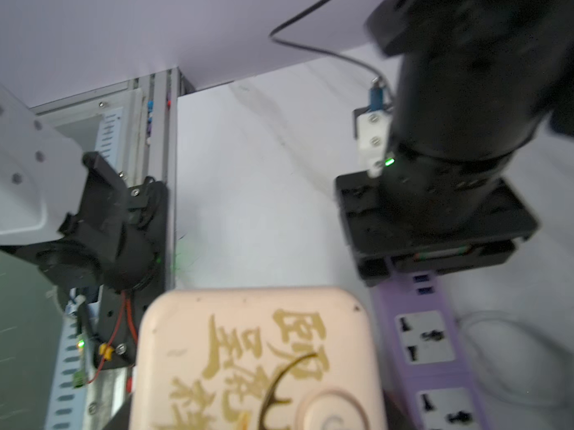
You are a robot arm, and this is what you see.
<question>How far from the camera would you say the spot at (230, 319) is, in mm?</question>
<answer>62 mm</answer>
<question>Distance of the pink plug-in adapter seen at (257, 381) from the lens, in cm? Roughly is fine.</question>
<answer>6 cm</answer>
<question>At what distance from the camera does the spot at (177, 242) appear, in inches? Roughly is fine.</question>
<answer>12 in</answer>
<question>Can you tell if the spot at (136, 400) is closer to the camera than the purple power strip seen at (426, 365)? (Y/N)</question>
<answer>Y</answer>
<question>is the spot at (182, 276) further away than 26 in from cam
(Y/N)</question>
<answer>N</answer>
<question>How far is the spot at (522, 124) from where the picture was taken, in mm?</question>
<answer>118 mm</answer>
